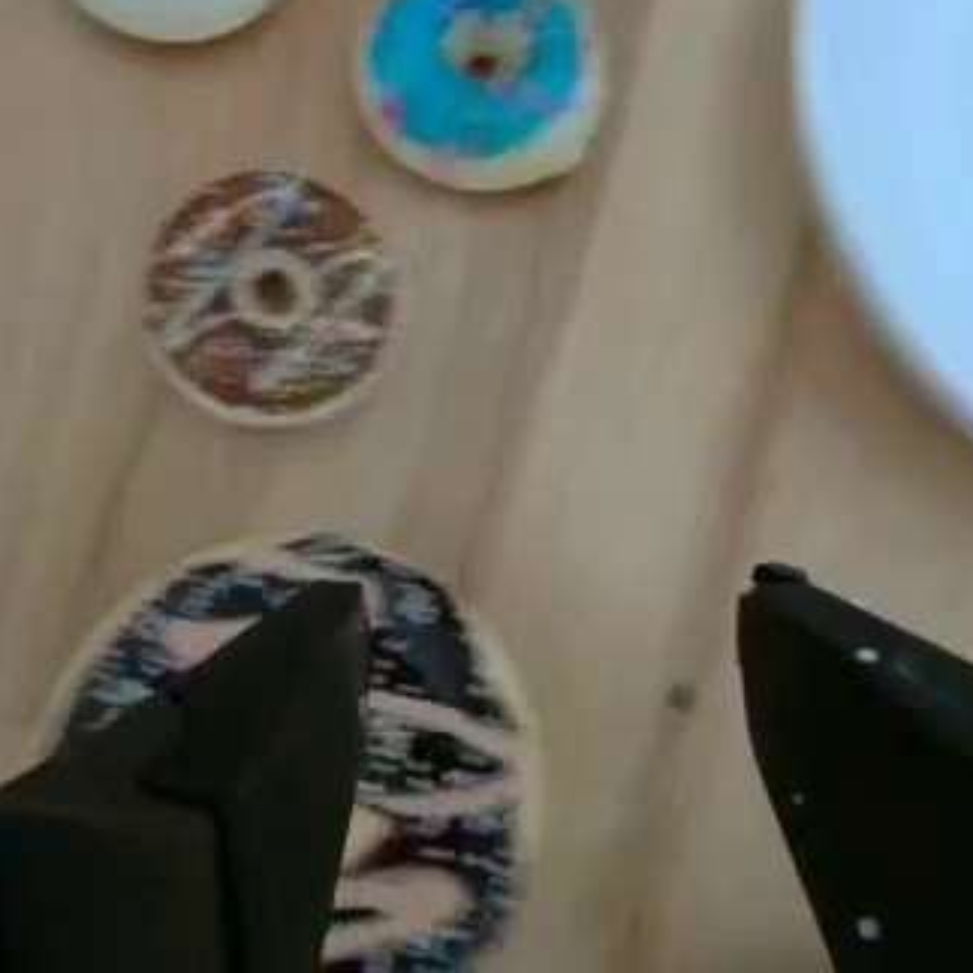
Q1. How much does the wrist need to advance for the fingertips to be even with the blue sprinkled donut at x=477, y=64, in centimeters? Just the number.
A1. 9.8

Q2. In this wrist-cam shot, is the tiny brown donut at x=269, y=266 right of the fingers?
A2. No.

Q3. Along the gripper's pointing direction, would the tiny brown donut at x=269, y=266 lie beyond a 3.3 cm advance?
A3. Yes.

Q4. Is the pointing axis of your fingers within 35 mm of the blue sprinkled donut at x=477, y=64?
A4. No.

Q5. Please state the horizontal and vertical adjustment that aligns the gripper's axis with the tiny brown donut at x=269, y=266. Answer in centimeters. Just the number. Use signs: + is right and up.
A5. (-4.5, 2.3)

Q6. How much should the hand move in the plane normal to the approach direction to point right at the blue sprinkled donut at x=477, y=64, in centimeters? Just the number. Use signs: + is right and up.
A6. (-0.8, 5.7)

